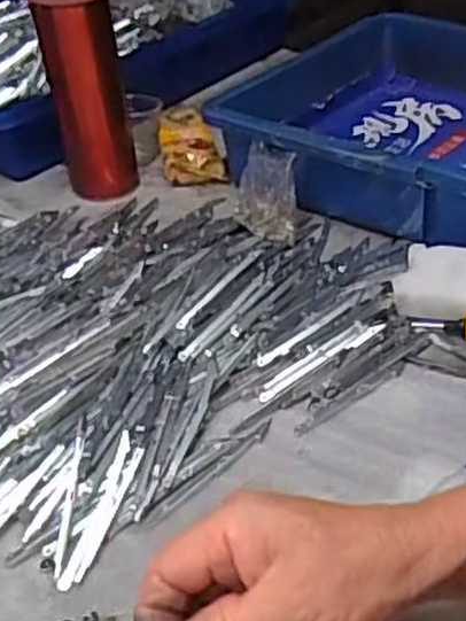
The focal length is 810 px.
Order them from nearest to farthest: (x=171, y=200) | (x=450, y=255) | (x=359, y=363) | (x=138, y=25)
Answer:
(x=359, y=363), (x=450, y=255), (x=171, y=200), (x=138, y=25)

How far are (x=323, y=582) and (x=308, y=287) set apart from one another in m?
0.293

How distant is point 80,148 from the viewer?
2.314 ft

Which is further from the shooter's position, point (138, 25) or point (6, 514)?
point (138, 25)

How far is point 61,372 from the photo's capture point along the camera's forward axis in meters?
0.482

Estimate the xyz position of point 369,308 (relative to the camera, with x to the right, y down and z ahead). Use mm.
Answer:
(91, -1, 534)

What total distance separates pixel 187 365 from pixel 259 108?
0.306m

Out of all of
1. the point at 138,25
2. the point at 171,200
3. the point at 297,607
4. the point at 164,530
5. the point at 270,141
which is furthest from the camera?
the point at 138,25

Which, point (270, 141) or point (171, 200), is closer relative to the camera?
point (270, 141)

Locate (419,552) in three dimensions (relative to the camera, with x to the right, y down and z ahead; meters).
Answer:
(0.068, 0.089, 0.289)

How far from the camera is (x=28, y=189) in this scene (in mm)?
730

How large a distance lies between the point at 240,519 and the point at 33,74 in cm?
54.8

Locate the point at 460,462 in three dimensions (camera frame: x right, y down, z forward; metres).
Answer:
(0.123, 0.082, 0.425)

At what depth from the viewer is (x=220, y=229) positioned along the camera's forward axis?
2.118ft

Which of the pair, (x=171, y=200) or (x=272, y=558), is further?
(x=171, y=200)

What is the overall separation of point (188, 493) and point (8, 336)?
0.148 m

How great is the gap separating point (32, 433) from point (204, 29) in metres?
0.514

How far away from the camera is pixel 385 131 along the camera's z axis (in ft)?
2.480

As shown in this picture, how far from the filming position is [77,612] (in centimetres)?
39.2

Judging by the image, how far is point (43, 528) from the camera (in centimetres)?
43.1

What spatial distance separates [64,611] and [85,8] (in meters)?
0.422

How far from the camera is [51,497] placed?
0.441m

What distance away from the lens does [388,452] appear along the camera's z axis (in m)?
0.439
